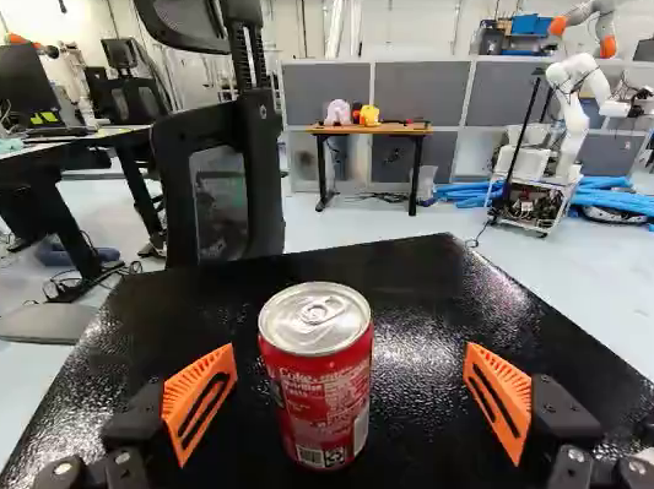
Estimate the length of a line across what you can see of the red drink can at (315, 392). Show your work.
Actual size ≈ 11.1 cm
Opposite edges: (315, 282), (315, 470)
Apparent size = 470 − 282 = 188 px
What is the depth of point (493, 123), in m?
2.707
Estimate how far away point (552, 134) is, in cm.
238.2
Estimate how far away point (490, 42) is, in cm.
234.6
